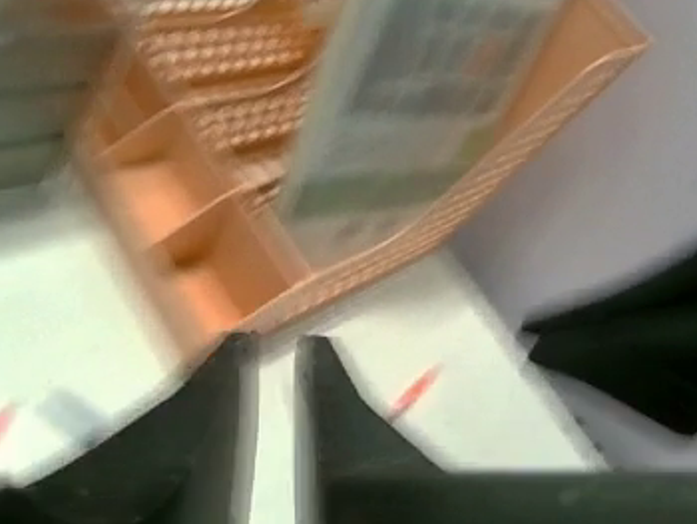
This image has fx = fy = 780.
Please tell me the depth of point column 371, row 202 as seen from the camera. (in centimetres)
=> It's 61.9 centimetres away.
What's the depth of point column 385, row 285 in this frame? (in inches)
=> It's roughly 27.9 inches from the lens.
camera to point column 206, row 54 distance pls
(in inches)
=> Depth: 28.0 inches.
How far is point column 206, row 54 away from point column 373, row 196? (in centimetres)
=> I'd say 22.4 centimetres.
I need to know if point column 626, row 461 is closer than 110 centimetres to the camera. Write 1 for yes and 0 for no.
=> 1
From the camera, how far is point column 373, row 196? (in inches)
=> I'd say 24.3 inches.
